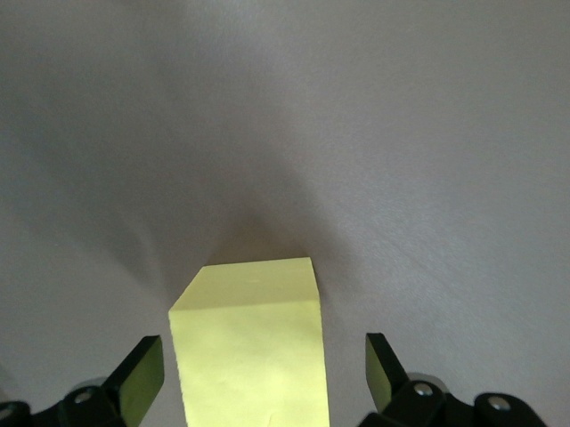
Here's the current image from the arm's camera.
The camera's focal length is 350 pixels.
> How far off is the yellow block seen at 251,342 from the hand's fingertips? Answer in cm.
Around 1.8 centimetres.
